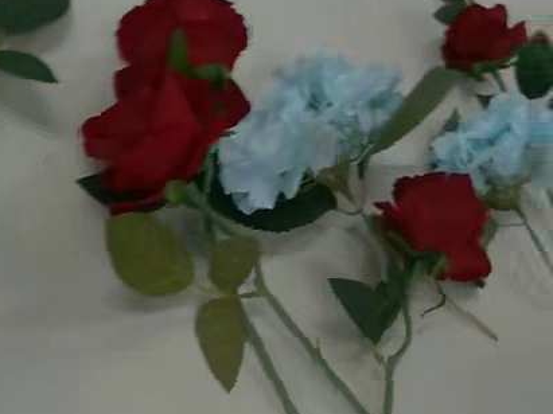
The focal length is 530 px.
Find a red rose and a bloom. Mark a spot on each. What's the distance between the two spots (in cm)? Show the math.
Red rose: pixel (448, 214), depth ≈ 36.9 cm
Bloom: pixel (472, 34), depth ≈ 54.4 cm
Offset in the image plane ≈ 22.4 cm
Depth offset = 54.4 - 36.9 = 17.5 cm
Distance = sqrt(offset in the image plane^2 + depth offset^2) = sqrt(22.4^2 + 17.5^2) = 28.4 cm
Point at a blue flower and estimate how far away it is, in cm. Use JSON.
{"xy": [307, 114], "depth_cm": 33.9}
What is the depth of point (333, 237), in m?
0.409
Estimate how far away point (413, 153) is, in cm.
49.4
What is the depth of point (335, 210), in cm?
42.1
